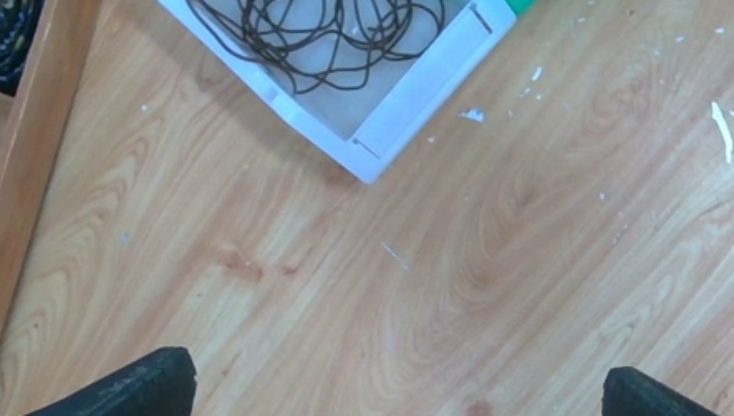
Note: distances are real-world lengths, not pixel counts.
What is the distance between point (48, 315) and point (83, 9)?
0.20 meters

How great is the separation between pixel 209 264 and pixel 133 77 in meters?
0.13

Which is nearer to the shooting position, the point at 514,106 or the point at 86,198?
the point at 514,106

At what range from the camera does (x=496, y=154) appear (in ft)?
1.37

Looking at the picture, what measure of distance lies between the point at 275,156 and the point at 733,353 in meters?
0.29

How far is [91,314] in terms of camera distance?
1.530 feet

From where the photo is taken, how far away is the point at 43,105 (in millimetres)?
443

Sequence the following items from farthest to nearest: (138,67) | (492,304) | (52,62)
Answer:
(138,67), (52,62), (492,304)

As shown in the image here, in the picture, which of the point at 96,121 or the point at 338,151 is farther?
the point at 96,121

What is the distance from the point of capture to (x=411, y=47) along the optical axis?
1.394 feet

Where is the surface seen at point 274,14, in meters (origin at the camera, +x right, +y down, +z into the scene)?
(-0.055, -0.115, 0.444)

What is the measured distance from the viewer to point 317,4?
1.435ft

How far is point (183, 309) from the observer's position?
453 mm

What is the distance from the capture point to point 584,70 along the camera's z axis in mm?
409

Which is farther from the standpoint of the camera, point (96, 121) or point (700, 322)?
point (96, 121)

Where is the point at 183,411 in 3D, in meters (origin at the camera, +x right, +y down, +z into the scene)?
(-0.037, 0.041, 0.143)

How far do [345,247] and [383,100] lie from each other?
9.6 centimetres

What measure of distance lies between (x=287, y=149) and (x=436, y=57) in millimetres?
113

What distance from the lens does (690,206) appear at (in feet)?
1.28

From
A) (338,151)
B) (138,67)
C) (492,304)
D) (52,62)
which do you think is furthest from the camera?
(138,67)

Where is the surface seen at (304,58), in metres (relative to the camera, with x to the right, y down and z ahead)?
(-0.036, -0.087, 0.435)

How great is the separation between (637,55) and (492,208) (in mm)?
116

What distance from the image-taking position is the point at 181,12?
37.9 cm
